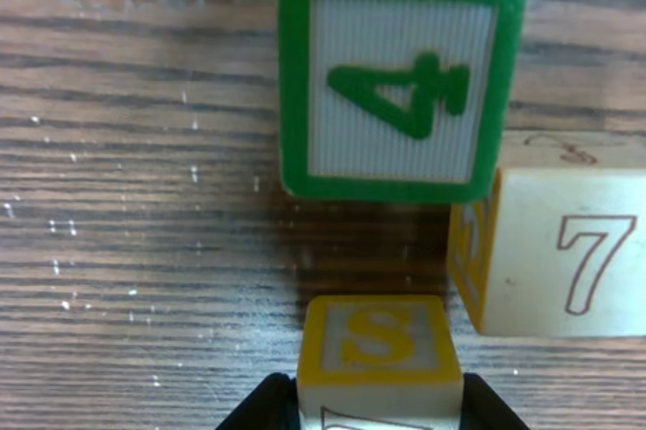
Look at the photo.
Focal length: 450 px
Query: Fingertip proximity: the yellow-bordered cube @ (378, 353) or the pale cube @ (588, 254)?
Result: yellow-bordered cube
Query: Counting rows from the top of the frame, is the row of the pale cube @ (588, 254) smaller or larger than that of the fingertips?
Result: smaller
